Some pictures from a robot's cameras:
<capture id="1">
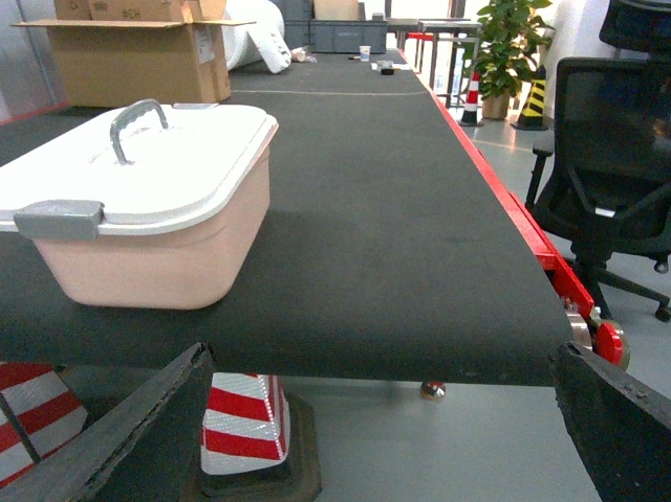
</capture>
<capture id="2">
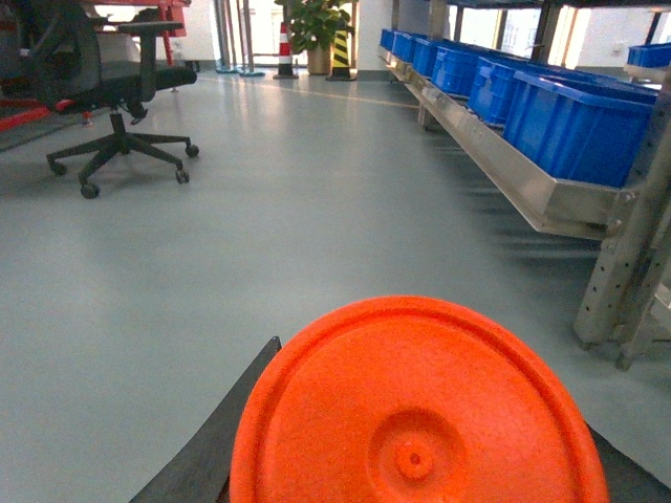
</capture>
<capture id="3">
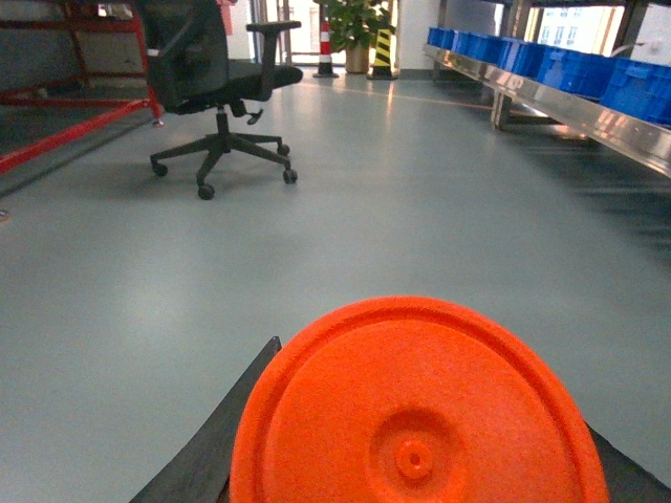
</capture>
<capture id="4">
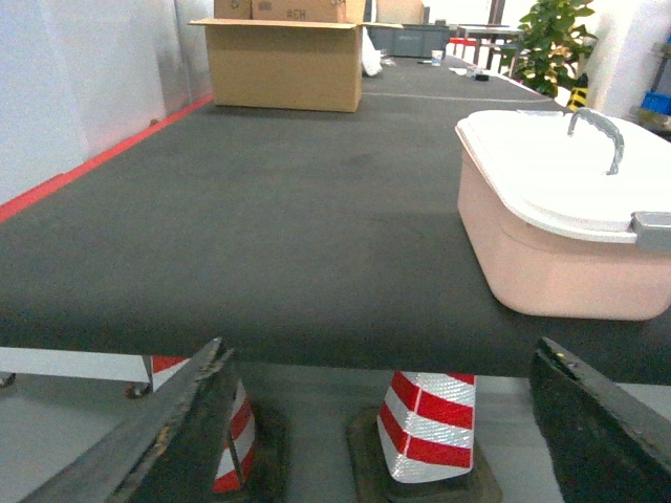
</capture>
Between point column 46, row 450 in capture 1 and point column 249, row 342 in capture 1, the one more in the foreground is point column 249, row 342 in capture 1.
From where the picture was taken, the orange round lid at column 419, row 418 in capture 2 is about 6.6 cm away.
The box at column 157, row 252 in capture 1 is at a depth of 40.8 cm.
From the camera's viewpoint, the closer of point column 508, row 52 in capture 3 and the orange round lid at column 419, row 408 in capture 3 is the orange round lid at column 419, row 408 in capture 3.
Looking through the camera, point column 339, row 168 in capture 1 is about 87.8 cm away.
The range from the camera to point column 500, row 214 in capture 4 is 43.8 cm.
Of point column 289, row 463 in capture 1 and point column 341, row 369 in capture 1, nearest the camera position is point column 341, row 369 in capture 1.
